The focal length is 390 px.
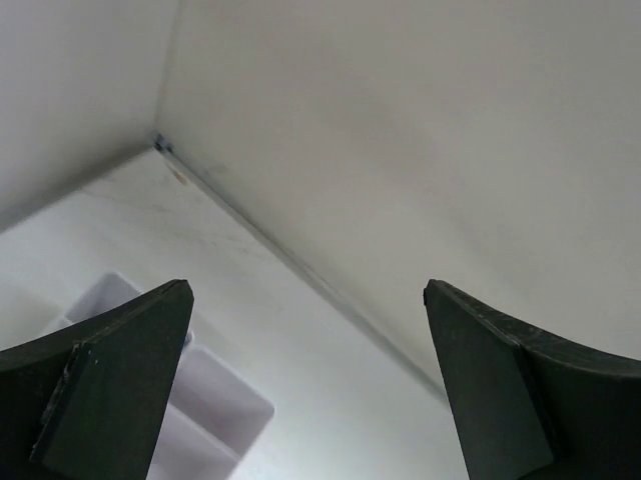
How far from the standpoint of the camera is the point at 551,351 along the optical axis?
0.079 metres

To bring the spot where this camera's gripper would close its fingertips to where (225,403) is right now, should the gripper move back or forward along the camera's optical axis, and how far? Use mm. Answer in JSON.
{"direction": "forward", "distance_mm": 223}

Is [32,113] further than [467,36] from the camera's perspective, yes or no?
Yes

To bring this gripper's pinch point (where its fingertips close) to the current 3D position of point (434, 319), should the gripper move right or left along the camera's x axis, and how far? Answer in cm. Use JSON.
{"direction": "right", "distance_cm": 4.6}

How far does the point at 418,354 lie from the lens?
0.638 m

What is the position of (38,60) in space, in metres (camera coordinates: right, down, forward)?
(-0.255, -0.166, 0.347)

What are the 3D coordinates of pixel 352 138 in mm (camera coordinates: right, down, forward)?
(33, -125, 458)

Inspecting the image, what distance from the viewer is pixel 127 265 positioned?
47.3cm

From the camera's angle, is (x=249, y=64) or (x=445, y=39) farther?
(x=249, y=64)

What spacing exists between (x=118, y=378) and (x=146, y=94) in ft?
1.726

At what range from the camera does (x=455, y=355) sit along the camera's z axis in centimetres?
12.0

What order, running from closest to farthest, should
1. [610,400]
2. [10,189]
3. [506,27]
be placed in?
[610,400]
[506,27]
[10,189]

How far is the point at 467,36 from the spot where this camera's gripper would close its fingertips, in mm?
307

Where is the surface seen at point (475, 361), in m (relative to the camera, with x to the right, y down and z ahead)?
(0.041, 0.031, 0.104)

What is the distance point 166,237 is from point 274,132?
199mm

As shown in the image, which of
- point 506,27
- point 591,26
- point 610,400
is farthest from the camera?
point 506,27

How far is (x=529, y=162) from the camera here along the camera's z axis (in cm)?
38.1

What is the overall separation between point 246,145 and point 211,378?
320mm

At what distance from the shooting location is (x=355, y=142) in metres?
0.459

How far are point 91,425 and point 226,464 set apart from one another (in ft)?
0.976

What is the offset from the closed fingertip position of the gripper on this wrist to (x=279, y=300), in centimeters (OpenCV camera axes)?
(-5.7, 6.3, 41.4)

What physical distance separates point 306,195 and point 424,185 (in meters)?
0.169

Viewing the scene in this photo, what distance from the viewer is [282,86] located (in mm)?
458

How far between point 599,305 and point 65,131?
636 mm

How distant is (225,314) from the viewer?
510mm

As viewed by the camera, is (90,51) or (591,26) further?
(90,51)

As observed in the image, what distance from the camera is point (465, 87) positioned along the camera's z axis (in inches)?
14.44
